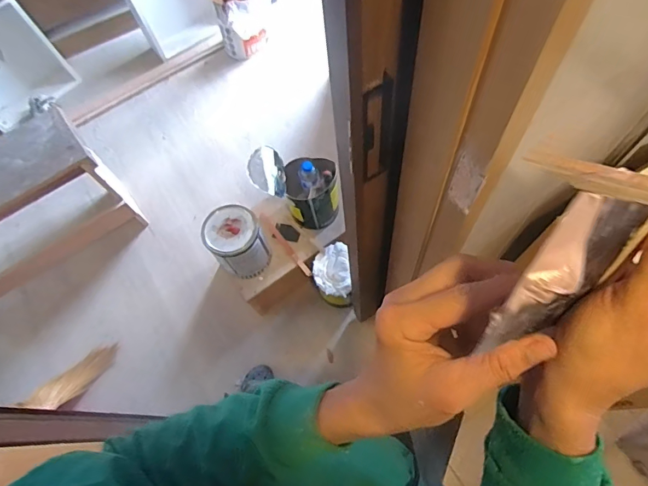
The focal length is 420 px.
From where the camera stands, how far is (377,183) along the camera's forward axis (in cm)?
69.9

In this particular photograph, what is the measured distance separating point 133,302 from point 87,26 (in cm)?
150.3

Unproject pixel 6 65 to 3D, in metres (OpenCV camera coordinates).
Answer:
(-1.540, -0.864, 2.164)

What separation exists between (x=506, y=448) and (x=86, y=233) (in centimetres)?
168.7

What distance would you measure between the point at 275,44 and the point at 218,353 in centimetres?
161.0

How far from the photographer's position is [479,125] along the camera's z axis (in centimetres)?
41.8

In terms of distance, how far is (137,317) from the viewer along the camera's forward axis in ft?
5.439

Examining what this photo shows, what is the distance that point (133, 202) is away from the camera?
1.821m

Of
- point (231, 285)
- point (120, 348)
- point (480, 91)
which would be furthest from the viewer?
point (120, 348)

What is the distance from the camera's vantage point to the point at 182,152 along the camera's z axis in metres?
1.967

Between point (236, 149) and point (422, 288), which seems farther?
point (236, 149)

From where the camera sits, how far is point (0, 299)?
1.567m

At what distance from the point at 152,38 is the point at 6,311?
1.449 meters

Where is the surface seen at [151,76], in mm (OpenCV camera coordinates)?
(-862, -837, 2180)

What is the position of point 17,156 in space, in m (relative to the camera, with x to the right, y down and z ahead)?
(-0.979, -0.277, 1.423)

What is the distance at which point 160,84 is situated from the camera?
7.082 feet

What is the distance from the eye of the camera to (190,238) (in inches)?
69.16

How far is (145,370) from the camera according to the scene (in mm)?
1546

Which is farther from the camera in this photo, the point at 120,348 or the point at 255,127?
the point at 255,127

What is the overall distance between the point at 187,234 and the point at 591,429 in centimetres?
169.9

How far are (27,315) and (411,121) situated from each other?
68.30 inches

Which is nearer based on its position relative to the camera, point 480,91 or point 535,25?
point 535,25

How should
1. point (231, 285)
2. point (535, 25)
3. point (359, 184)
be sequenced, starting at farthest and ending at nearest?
1. point (231, 285)
2. point (359, 184)
3. point (535, 25)
